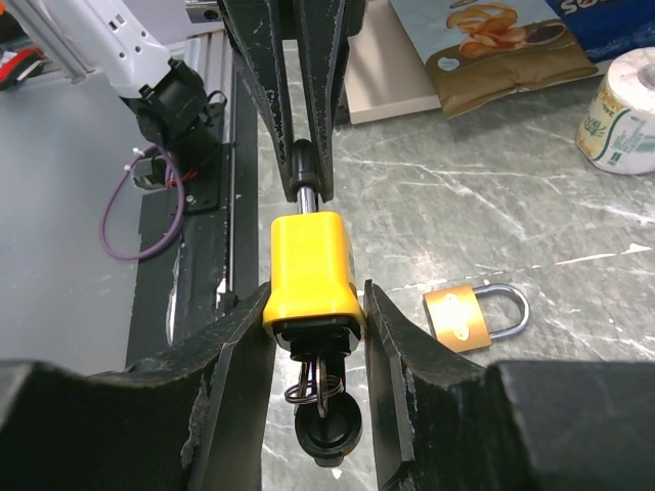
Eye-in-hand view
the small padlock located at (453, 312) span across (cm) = 6
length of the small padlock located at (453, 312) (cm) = 10
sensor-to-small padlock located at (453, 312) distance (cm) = 41
